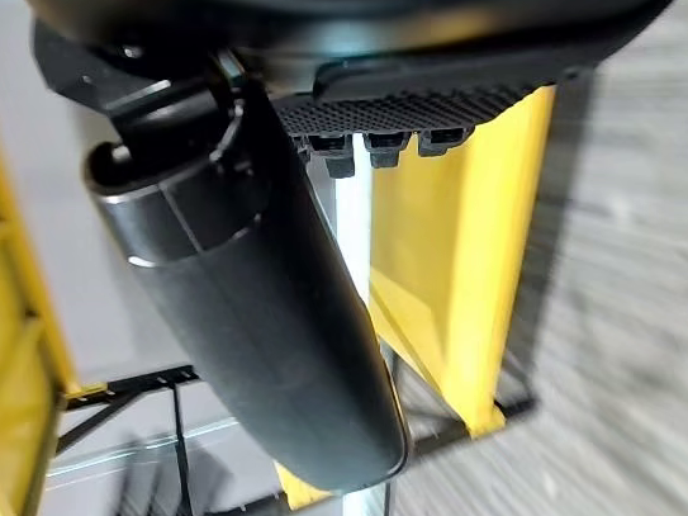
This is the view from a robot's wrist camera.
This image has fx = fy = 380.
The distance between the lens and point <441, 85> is 6.3 cm.
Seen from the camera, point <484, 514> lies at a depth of 106.3 cm.
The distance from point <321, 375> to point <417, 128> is 5.5 cm.
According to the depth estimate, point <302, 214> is 6.2 cm from the camera.
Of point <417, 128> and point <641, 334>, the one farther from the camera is point <641, 334>.
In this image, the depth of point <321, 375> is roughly 6.9 cm.
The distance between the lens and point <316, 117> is 7.4 cm.
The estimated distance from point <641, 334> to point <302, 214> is 79.7 cm.
